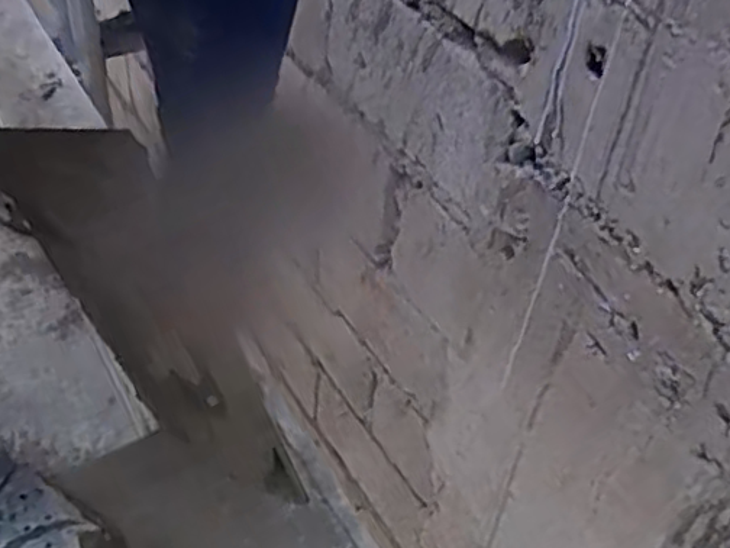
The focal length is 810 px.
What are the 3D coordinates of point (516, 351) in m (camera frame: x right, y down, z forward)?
(0.191, 0.098, 1.023)

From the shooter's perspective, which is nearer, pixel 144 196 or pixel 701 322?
pixel 144 196

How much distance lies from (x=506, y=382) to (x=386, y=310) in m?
0.295

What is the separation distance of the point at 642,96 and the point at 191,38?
0.427 metres

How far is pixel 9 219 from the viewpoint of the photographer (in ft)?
3.865

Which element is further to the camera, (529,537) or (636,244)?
(529,537)

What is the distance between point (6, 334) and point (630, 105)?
0.816 m

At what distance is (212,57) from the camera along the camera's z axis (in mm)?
480

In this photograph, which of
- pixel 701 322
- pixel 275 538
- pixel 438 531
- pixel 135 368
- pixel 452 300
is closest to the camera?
pixel 135 368

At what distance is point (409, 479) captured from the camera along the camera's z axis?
1459 mm

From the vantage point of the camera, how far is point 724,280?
702 millimetres

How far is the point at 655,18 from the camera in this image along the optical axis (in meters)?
0.679

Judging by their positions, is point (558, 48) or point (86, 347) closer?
point (558, 48)

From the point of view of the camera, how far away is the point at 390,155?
115.1 cm

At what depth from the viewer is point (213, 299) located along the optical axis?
0.545 metres

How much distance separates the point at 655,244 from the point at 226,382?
42.5 centimetres

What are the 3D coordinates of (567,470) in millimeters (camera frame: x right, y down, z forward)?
(253, 246, 1015)

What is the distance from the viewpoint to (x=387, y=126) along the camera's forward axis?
1132 mm

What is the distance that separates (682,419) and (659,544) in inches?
7.18

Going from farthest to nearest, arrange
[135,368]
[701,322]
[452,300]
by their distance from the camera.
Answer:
[452,300], [701,322], [135,368]

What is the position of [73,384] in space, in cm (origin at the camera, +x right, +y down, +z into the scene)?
(-36.0, 13.7, 99.7)

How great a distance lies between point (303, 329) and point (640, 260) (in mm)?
971

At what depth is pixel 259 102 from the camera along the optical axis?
0.508 m
